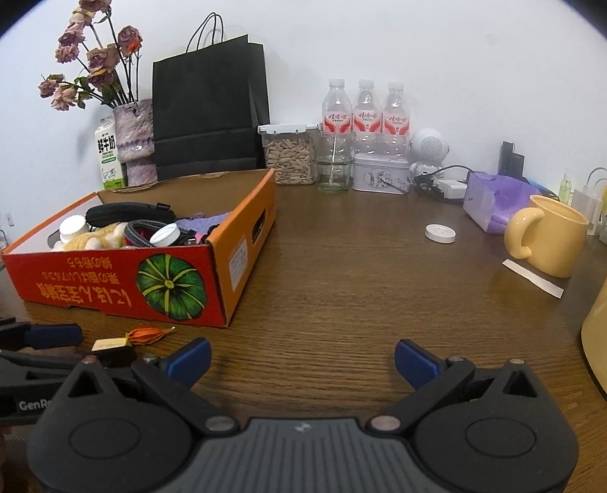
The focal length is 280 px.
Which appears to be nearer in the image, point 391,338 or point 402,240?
point 391,338

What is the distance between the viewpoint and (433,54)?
441 millimetres

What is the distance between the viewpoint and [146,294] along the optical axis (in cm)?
19.5

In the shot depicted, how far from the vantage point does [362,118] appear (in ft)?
1.698

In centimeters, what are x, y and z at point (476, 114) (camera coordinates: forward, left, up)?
(49.5, -40.6, 37.6)

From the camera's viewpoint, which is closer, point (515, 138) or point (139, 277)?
point (139, 277)

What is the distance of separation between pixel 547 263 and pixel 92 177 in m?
1.191

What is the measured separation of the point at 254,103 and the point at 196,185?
24.5 centimetres

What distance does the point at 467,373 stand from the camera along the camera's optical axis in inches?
2.92

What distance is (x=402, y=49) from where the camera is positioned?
45.2cm

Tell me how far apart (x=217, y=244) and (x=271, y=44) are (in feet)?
1.965

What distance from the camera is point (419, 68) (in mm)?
469

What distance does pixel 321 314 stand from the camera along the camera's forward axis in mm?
223

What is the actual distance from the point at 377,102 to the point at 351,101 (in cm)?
5.8

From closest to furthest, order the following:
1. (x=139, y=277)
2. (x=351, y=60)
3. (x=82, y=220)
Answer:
(x=139, y=277) → (x=82, y=220) → (x=351, y=60)

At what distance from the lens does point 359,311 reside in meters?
0.223

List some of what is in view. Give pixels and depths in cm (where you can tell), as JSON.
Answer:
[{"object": "purple pack", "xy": [497, 199], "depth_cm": 33.1}, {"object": "white round lid", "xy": [440, 232], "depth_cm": 33.4}, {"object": "paper strip", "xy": [533, 277], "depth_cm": 25.0}, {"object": "block", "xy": [108, 344]}, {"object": "yellow mug", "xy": [550, 241]}, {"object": "black bag", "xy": [208, 109], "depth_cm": 49.4}]

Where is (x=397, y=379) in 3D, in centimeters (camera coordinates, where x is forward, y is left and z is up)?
(16.6, -6.0, -6.8)
